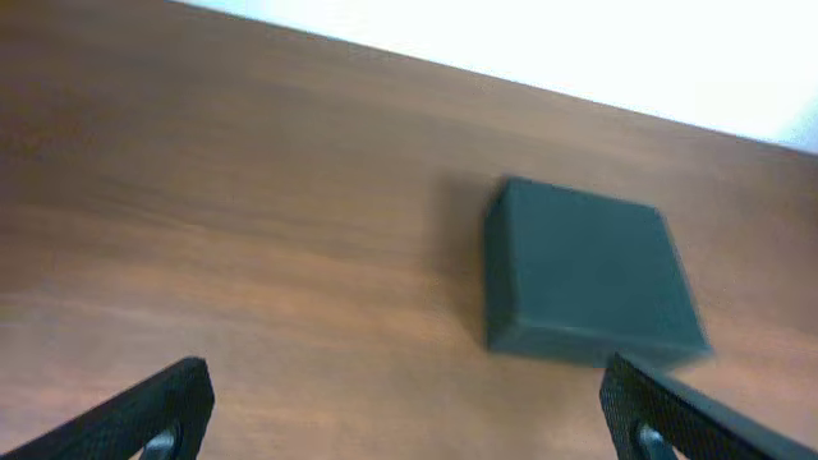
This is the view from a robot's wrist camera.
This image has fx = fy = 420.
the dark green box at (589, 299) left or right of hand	right
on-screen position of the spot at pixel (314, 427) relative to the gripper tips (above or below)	below
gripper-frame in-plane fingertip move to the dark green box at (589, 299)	17.3 cm right, then 16.3 cm down
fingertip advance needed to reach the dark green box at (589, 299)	25.8 cm
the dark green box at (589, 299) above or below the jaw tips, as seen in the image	above
